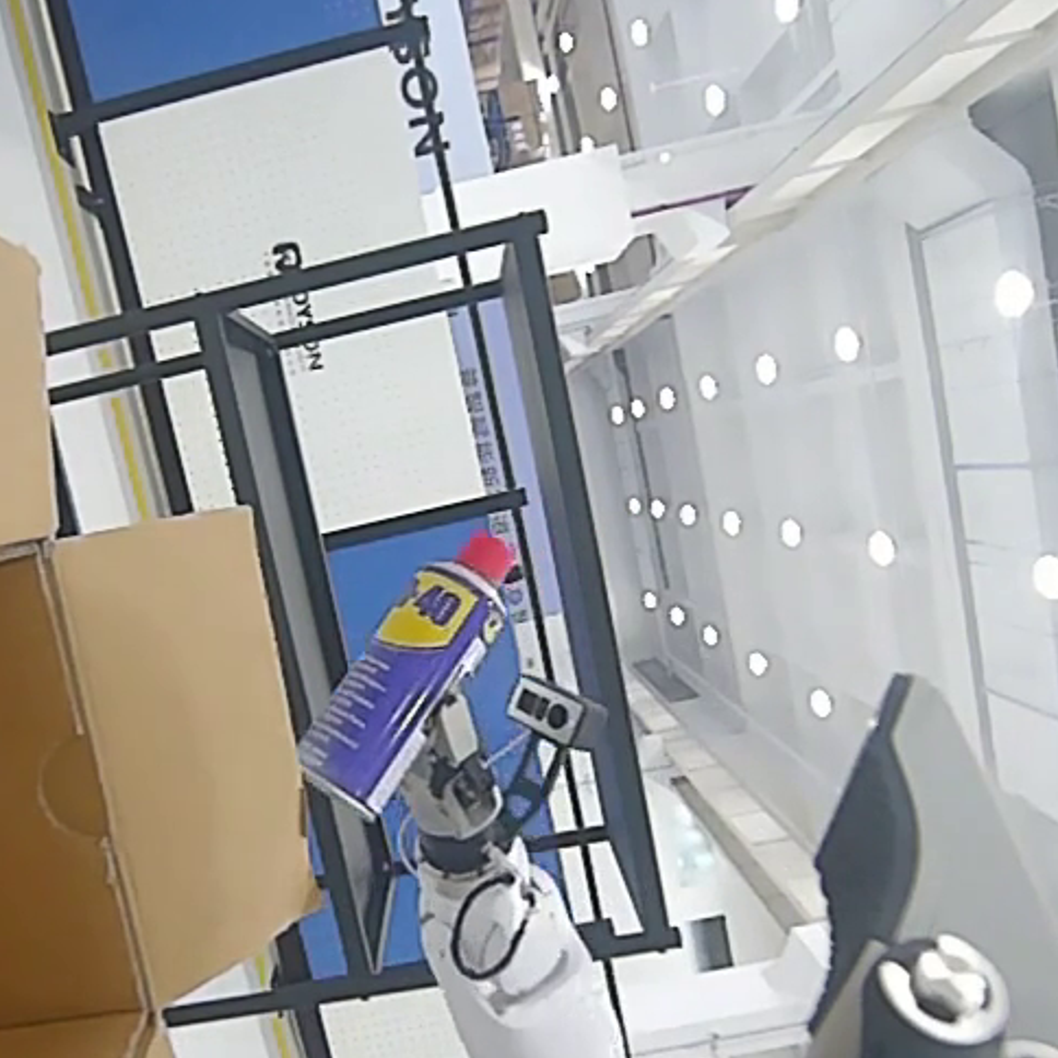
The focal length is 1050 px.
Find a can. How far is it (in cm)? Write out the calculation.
Pixel: (449, 613)
Edges: (329, 792), (499, 538)
Size in pixels = sqrt((499 - 329)**2 + (792 - 538)**2) = 306 px
Actual size ~ 19.6 cm
Depth = focal length * actual size / size in pixels = 1050 * 19.6 / 306 = 67.3 cm
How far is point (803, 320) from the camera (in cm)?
592.4
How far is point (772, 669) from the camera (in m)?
6.62
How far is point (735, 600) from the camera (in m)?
6.81
